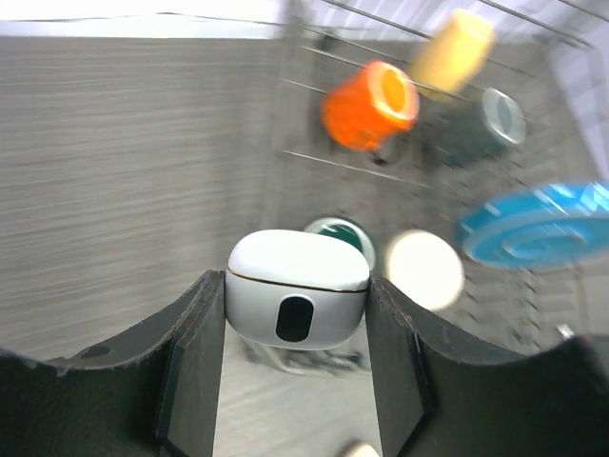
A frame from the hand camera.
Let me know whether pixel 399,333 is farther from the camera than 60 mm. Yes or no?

Yes

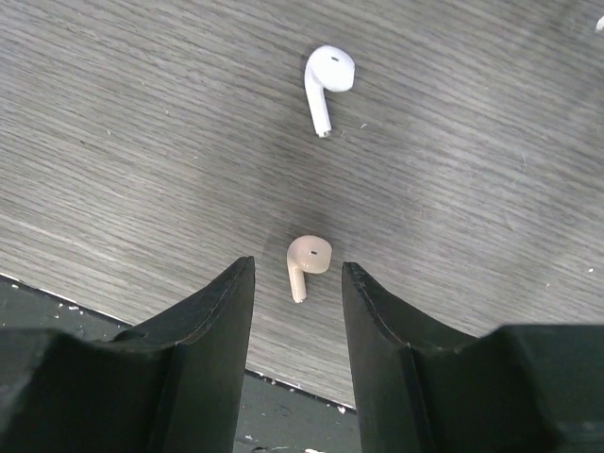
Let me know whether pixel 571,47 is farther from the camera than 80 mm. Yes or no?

Yes

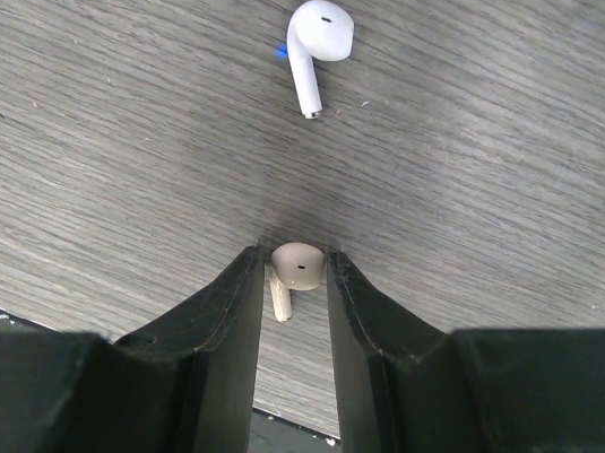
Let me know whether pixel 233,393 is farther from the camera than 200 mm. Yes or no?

No

